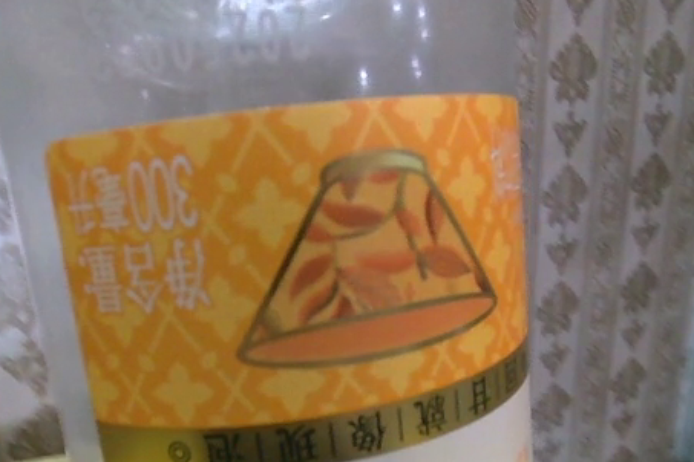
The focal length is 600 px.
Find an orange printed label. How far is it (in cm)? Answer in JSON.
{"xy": [299, 262], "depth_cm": 4.8}
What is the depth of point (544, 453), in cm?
77.4
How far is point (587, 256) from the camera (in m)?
0.71
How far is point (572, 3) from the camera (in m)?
0.60
